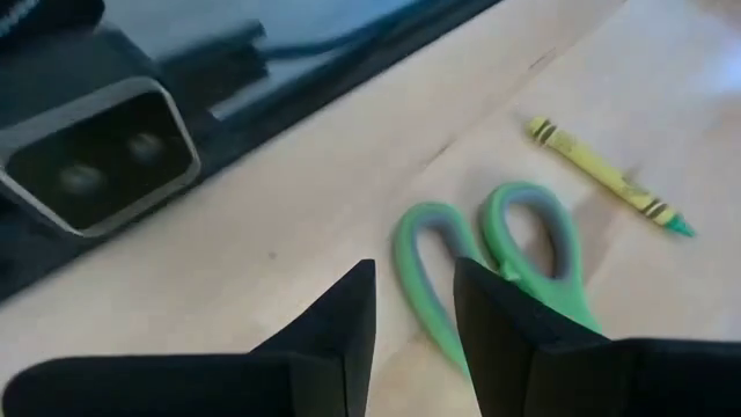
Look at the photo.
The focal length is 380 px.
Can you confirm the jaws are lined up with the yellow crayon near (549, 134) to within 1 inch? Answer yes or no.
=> No.
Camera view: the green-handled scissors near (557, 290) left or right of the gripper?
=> Right, I think.
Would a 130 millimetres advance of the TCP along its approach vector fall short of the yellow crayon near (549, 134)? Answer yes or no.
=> No.
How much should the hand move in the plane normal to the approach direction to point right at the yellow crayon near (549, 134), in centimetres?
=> Move the gripper 7.4 centimetres right and 2.5 centimetres up.
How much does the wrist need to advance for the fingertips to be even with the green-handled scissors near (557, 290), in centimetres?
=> Approximately 2.3 centimetres.
